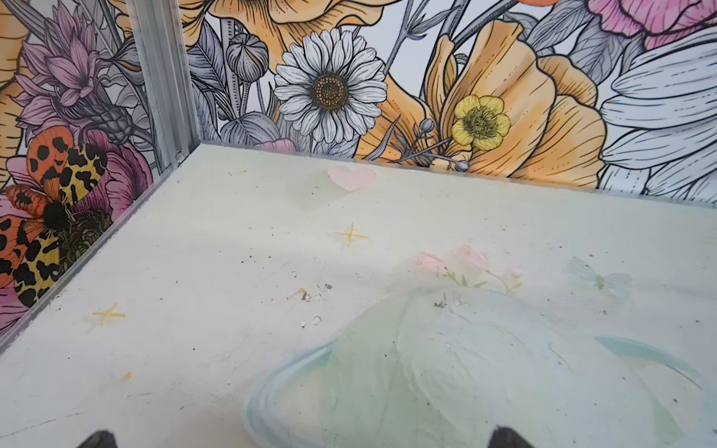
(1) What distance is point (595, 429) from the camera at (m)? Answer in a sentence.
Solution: From the lens, point (595, 429) is about 0.226 m away.
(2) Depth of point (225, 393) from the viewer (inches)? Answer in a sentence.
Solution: The camera sees point (225, 393) at a depth of 8.3 in.
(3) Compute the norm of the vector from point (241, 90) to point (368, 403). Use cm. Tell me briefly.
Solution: Straight-line distance, point (241, 90) to point (368, 403): 37.3 cm.
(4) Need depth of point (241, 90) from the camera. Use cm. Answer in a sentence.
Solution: Along the camera's viewing axis, point (241, 90) is 45.2 cm out.
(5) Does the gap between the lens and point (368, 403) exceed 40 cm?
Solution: No.
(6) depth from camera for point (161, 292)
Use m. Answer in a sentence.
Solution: The estimated depth of point (161, 292) from the camera is 0.263 m.
